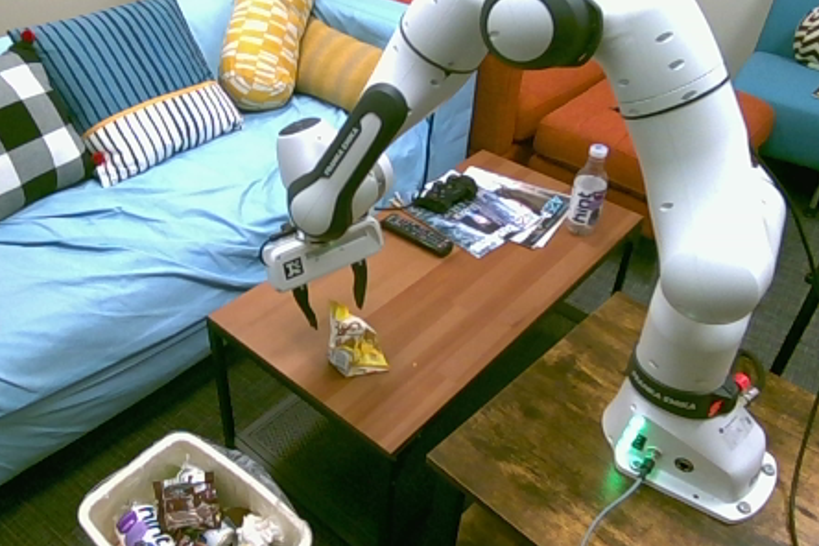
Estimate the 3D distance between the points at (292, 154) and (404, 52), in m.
0.262
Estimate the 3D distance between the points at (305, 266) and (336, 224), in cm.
20.1
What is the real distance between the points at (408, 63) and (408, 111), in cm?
5.7
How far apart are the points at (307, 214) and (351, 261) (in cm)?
23.4
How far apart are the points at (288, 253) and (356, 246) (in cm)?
12.1
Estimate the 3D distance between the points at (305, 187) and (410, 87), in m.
0.200
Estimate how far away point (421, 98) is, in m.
0.888
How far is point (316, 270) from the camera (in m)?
1.175
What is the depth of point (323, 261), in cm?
117.6
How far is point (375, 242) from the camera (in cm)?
121.0
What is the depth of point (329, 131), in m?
1.071
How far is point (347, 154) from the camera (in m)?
0.931
